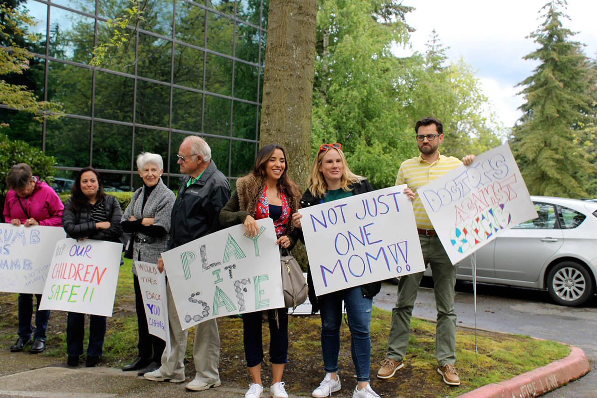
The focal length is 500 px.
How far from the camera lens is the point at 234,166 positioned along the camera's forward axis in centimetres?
2067

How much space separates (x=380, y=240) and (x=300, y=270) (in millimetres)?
651

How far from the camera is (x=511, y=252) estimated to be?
8227 mm

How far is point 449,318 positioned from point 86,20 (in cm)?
1545

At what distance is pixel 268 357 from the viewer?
183 inches

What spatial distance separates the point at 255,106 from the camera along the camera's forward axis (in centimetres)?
2117

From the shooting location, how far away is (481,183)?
13.4 feet

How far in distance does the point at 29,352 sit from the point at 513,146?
3759 centimetres

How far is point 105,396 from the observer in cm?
370

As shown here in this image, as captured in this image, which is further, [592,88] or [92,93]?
[592,88]

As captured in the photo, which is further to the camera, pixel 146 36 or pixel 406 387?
pixel 146 36

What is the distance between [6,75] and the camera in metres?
13.9

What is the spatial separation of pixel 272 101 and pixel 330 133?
47.2 feet

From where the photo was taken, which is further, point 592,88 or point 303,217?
point 592,88

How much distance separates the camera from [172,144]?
59.9 ft

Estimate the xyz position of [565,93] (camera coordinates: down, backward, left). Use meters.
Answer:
(-7.20, -33.78, -18.18)

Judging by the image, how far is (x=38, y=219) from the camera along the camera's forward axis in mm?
5148

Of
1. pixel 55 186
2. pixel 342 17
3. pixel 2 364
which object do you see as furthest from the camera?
pixel 342 17

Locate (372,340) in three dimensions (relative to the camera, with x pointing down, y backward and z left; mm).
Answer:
(1427, -5004, -744)

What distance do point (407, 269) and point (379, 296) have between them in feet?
16.9

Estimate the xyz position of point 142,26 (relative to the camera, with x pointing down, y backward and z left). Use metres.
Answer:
(-5.85, -16.84, 5.29)

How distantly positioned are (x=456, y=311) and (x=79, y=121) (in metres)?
13.1

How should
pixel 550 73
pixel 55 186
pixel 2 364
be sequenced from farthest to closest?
pixel 550 73 > pixel 55 186 > pixel 2 364
